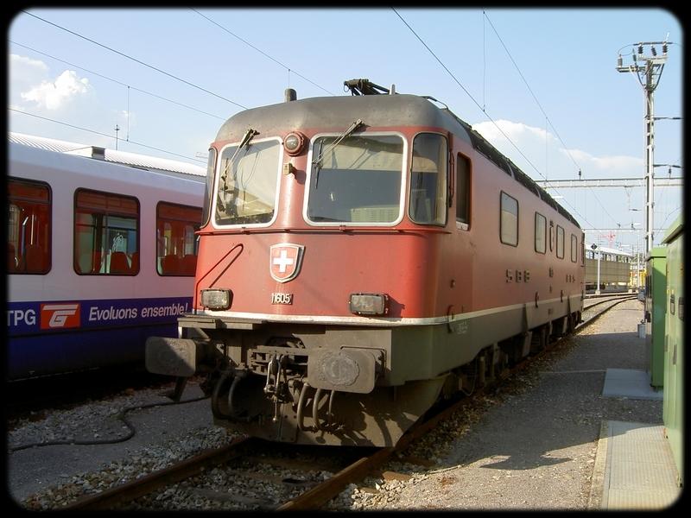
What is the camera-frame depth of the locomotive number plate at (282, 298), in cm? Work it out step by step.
Edge pixels: (271, 298), (293, 298)
Real size across the view ≈ 21.4 cm
Apparent size = 293 - 271 = 22 px
Focal length ≈ 660 px
Depth = focal length * real size / apparent size = 660 * 21.4 / 22 = 642.0 cm
